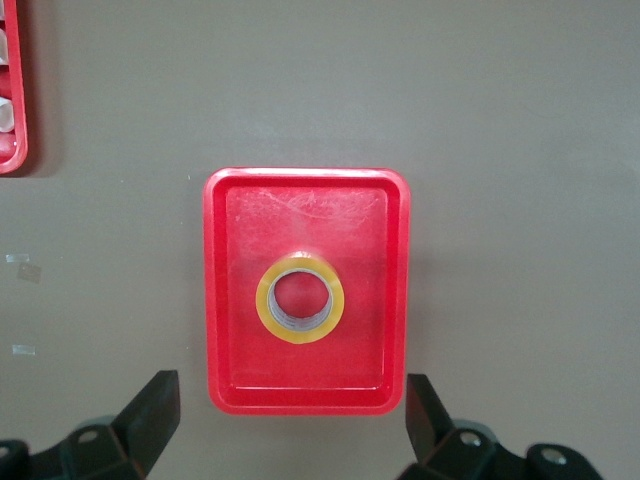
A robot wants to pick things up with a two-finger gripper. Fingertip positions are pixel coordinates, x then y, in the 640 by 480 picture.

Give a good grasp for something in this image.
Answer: [[252, 285], [282, 291]]

